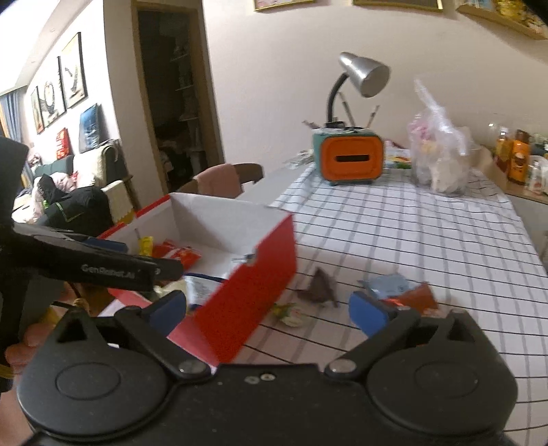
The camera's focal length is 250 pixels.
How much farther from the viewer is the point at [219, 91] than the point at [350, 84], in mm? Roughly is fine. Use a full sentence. The depth offset of the point at [219, 91] relative to the point at [350, 84] is 252 mm.
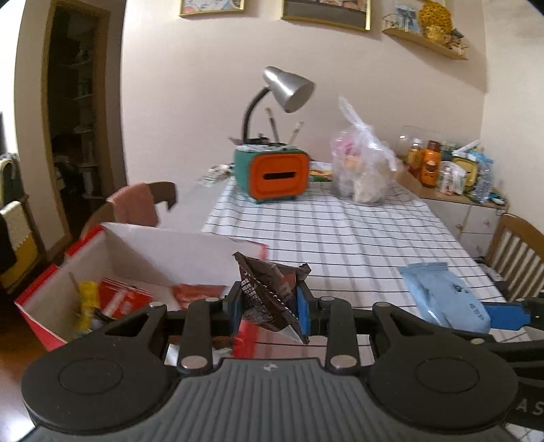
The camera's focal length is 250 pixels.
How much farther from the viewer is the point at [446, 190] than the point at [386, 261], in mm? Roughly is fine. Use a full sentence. The depth offset of the point at [446, 190] relative to the point at [386, 261] is 348 mm.
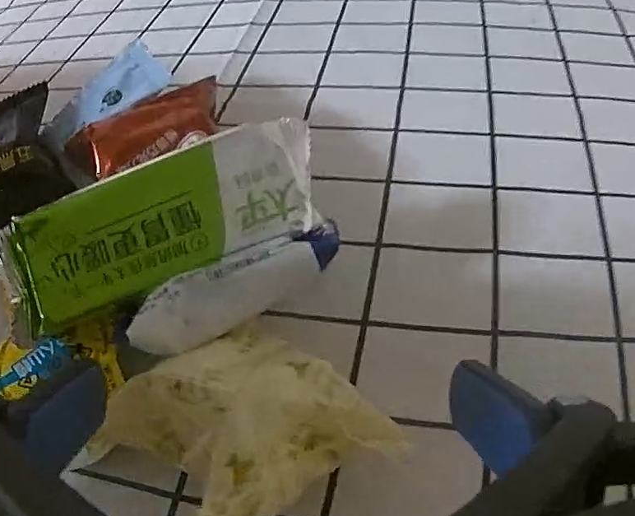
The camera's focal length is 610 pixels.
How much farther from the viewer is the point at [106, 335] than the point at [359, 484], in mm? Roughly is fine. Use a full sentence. The depth offset of the point at [106, 335] relative to the point at [359, 484] is 30 mm.
